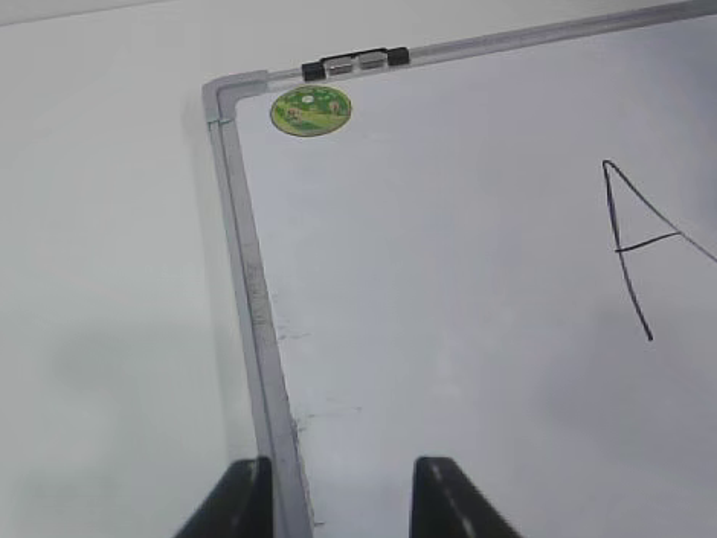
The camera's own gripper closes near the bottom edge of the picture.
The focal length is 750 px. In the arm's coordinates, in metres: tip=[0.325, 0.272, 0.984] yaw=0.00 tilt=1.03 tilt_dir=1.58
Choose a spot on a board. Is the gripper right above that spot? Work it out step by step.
Board: pixel (537, 272)
Where the gripper would land: below the image
Error right in the image ≈ 0.104 m
Error up in the image ≈ 0.216 m
Image right, in the arm's axes = (cos(yaw), sin(yaw)) = (cos(0.00), sin(0.00)) = (1.000, 0.000)
Image up, in the arm's axes = (-sin(yaw), cos(yaw)) = (0.000, 1.000)
Move = error right * image right + error up * image up = 0.104 * (1.000, 0.000) + 0.216 * (0.000, 1.000) = (0.104, 0.216) m
Target = tip + move = (0.325, 0.272) + (0.104, 0.216) = (0.429, 0.488) m
Distance to move = sqrt(0.104^2 + 0.216^2) = 0.240 m
Lined up (within 0.02 m)? 0.240 >= 0.02, so no
